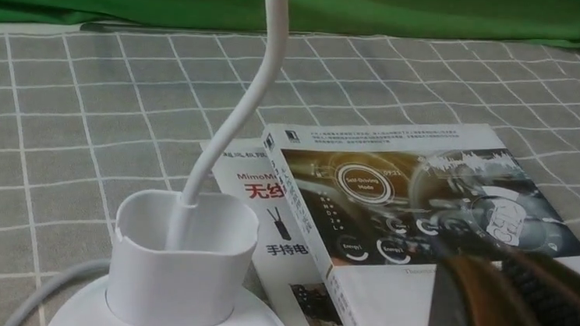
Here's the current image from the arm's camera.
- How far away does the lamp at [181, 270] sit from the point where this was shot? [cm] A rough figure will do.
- approx. 34 cm
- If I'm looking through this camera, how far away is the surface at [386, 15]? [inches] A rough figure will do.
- approx. 29 in
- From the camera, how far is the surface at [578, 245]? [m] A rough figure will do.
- approx. 0.50 m
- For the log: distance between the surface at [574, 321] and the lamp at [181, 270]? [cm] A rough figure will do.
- approx. 25 cm
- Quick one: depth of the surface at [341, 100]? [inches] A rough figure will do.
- approx. 25 in
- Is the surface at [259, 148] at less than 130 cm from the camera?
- yep
